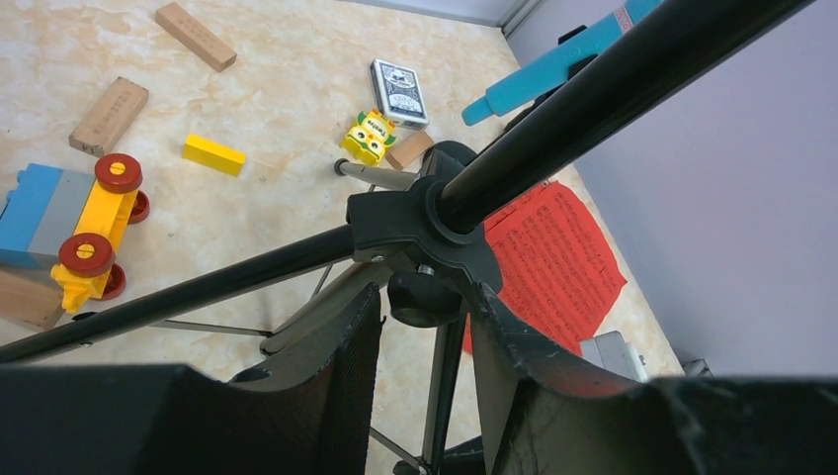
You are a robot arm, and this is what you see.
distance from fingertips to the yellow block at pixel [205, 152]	0.315 m
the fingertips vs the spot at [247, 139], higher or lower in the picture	lower
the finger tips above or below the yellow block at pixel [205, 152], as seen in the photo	below
